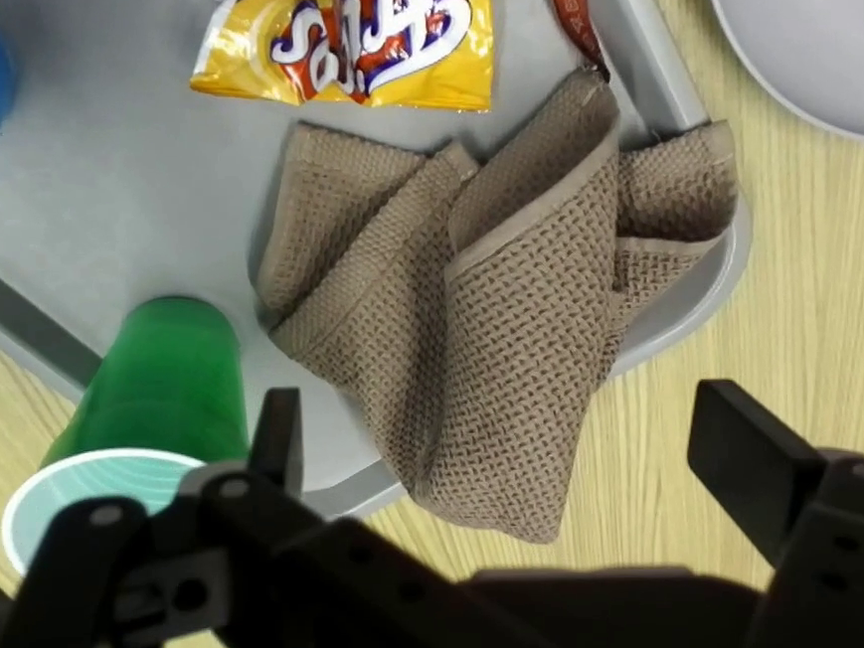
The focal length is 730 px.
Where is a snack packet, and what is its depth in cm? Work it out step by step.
Position in the image: (365, 42)
Endpoints: (202, 45), (493, 45)
Apparent size = 493 - 202 = 291 px
True size ≈ 10.6 cm
Depth = focal length · true size / apparent size = 730 · 10.6 / 291 = 26.6 cm
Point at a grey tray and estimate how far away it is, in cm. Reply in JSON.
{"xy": [117, 221], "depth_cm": 31.5}
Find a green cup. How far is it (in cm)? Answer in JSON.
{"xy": [157, 424], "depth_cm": 24.7}
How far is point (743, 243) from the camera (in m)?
0.332
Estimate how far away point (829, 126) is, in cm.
30.2
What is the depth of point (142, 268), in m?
0.329
